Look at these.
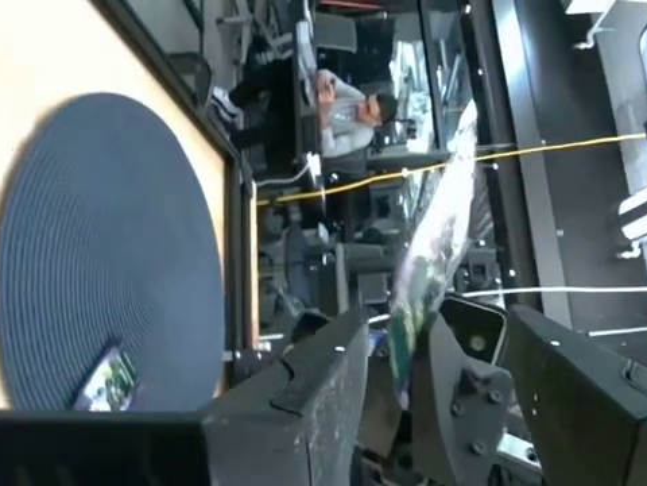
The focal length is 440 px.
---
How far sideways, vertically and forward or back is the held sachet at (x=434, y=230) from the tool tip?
Right: 0.006 m; up: 0.012 m; forward: 0.039 m

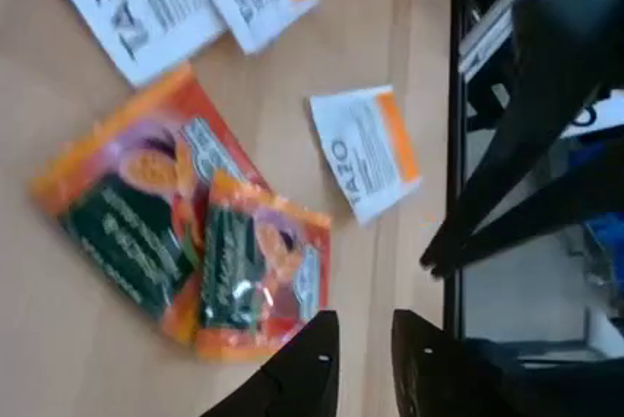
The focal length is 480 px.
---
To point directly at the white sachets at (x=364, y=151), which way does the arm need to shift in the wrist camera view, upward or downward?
Up

